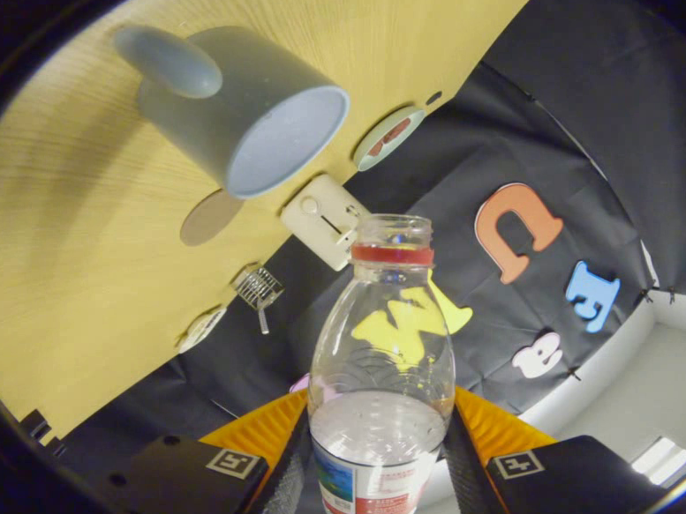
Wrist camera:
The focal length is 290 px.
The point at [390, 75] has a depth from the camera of 31.9 cm.
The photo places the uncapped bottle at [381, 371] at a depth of 9.4 cm.
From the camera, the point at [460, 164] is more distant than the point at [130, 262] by 54.5 cm.
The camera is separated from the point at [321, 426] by 9.7 cm.
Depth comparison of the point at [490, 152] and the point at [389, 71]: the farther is the point at [490, 152].
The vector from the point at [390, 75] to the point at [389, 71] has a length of 1.3 cm.
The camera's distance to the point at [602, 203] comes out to 78.2 cm.
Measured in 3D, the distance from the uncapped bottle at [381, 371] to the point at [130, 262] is 29.5 cm.
